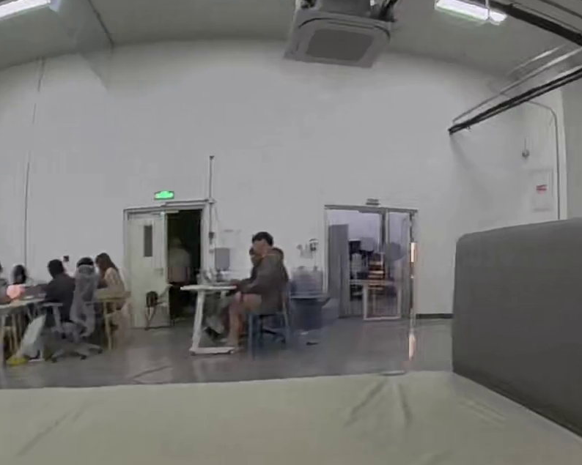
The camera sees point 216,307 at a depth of 191.1in.
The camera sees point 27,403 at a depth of 44.5in.
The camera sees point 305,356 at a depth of 169.6in.
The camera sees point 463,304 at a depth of 53.1in.
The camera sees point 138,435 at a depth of 34.0in.
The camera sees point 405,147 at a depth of 302.8in.
